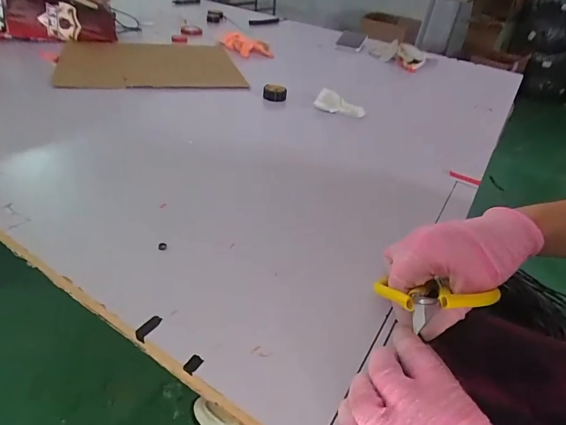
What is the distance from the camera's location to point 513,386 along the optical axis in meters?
0.40

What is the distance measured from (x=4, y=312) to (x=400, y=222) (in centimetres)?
110.6

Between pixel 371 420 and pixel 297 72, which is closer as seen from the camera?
pixel 371 420

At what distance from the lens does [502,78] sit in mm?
1118

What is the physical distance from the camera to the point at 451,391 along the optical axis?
0.23 m

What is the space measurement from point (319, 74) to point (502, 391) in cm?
94.9

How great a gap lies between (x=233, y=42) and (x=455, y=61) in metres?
0.66

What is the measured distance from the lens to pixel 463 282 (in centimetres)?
28.9

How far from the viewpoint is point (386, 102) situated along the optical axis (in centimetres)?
114.1

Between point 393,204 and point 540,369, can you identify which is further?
point 393,204

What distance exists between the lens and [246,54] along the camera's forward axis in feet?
3.25

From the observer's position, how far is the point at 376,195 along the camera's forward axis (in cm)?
58.6

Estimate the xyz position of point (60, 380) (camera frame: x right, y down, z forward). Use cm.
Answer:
(-58.1, 43.9, 97.9)

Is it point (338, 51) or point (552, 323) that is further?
point (552, 323)

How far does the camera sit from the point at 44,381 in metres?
0.97

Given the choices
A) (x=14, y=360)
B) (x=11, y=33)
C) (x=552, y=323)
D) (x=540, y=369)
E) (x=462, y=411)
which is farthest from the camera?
(x=552, y=323)

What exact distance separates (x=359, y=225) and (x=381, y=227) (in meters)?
0.04

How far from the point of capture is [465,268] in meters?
0.29

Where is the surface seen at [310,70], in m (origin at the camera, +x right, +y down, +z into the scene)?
(0.080, -0.410, 1.085)

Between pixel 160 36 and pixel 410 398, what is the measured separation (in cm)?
118.1

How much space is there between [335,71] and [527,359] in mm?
913

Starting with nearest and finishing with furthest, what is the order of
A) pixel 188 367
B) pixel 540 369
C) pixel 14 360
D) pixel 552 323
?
pixel 188 367, pixel 540 369, pixel 14 360, pixel 552 323

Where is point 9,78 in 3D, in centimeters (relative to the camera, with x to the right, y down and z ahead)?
(-62.2, -30.6, 85.3)
